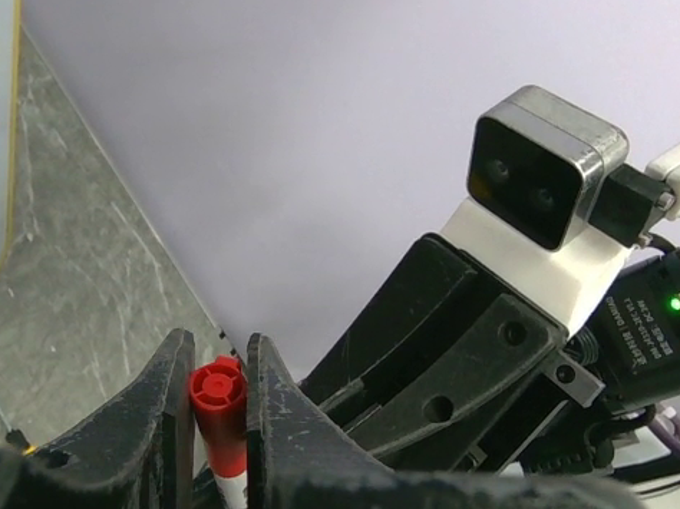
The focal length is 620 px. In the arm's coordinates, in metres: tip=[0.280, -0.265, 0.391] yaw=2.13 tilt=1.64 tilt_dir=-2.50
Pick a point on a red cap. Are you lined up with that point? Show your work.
Red cap: pixel (217, 389)
Spot straight below the gripper: left of the image
Gap right in the image ≈ -0.013 m, ignoring height (the point only appears right of the landing spot because of the viewpoint)
Gap up in the image ≈ -0.025 m
Image right, in the arm's axes = (cos(yaw), sin(yaw)) = (cos(2.13), sin(2.13)) = (-0.531, 0.848)
Image up, in the arm's axes = (-sin(yaw), cos(yaw)) = (-0.848, -0.531)
Move = gap right × image right + gap up × image up = -0.013 × (-0.531, 0.848) + (-0.025) × (-0.848, -0.531) = (0.028, 0.002) m
Goal = tip + move = (0.280, -0.265) + (0.028, 0.002) = (0.308, -0.263) m
Length of the move = √(0.028² + 0.002²) = 0.028 m
Lined up (within 0.02 m)? 0.028 ≥ 0.02, so no
